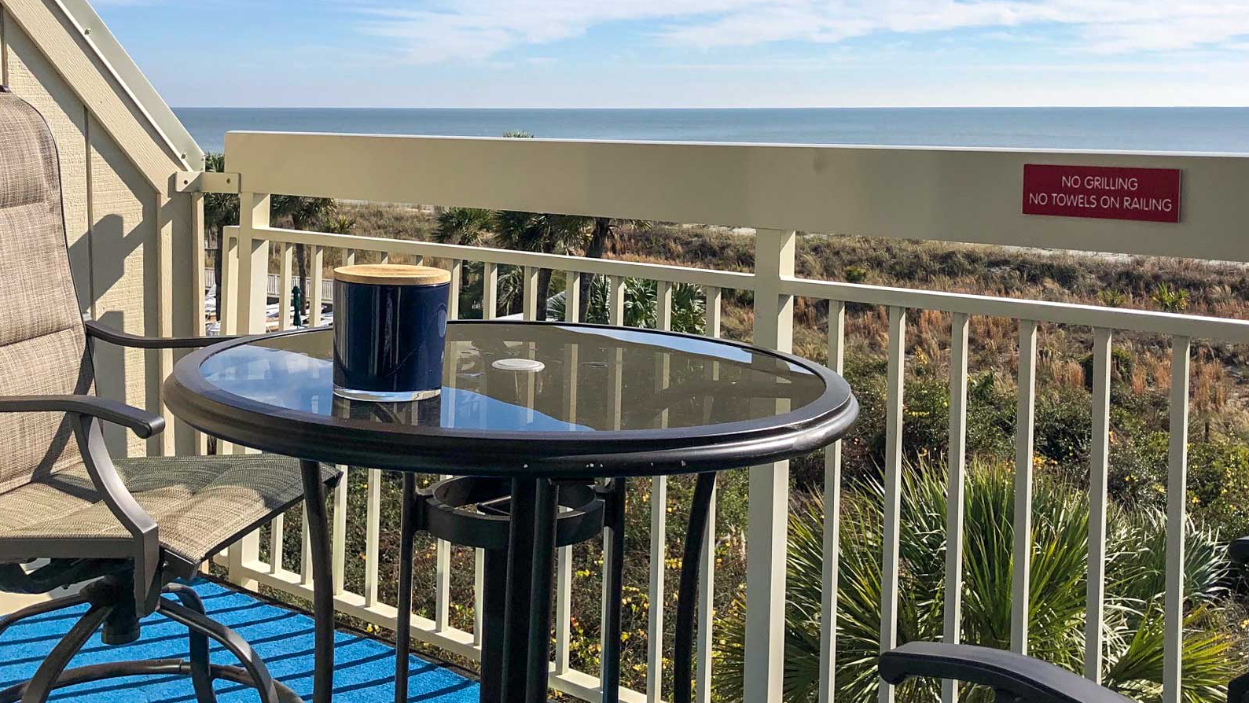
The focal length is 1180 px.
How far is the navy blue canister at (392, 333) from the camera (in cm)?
148.6
